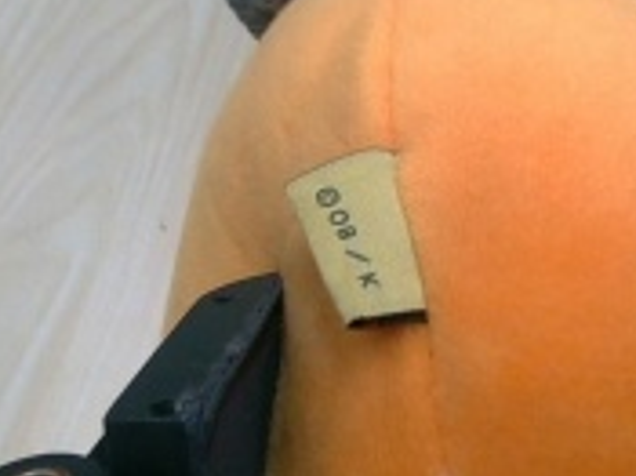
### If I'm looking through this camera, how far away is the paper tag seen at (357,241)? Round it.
Close to 8 cm.

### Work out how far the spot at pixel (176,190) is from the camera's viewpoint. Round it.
It's roughly 25 cm from the lens.

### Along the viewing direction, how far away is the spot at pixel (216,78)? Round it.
About 29 cm.

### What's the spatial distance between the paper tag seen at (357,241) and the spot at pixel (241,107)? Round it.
Close to 3 cm.

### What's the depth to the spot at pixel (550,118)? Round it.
8 cm.

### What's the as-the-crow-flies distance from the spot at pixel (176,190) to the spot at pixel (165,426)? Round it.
19 cm or so.

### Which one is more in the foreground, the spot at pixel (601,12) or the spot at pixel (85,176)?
The spot at pixel (601,12) is closer to the camera.

